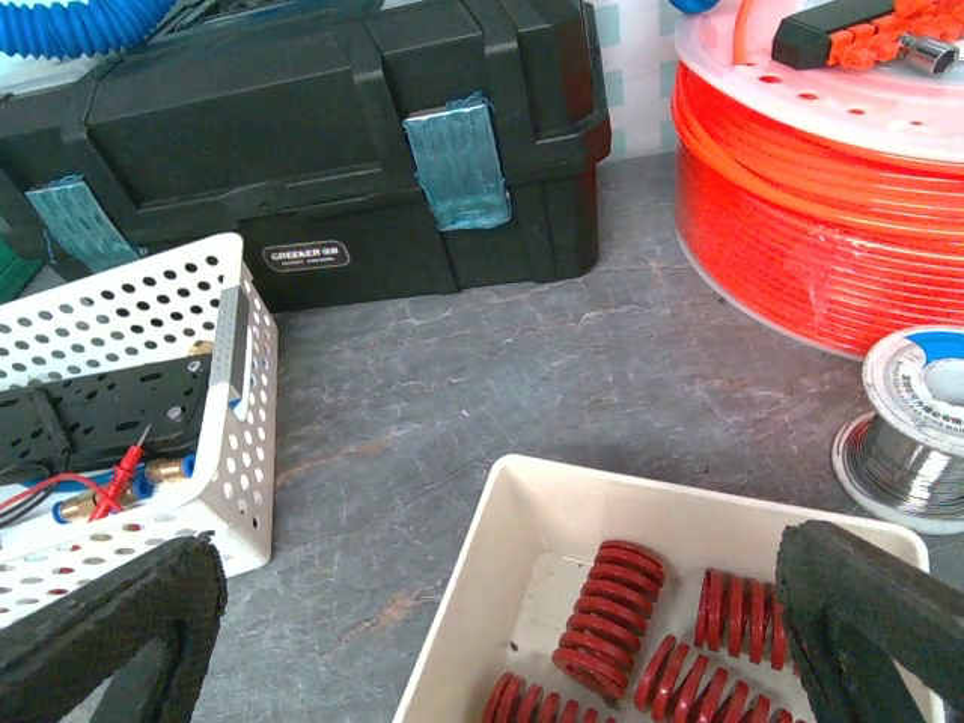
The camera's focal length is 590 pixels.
1. What's the camera depth reading for the small white box at (x=547, y=512)?
Options: 114 millimeters | 245 millimeters
245 millimeters
2. What's the large red spring at (x=597, y=648)'s width?
Options: 27 millimeters | 13 millimeters
27 millimeters
3. Guess how far the large red spring at (x=597, y=648) is from the lens.
Options: 213 millimeters | 453 millimeters | 311 millimeters | 146 millimeters
213 millimeters
4. What is the maximum extent of the large red spring at (x=597, y=648)?
Options: 57 millimeters | 124 millimeters
57 millimeters
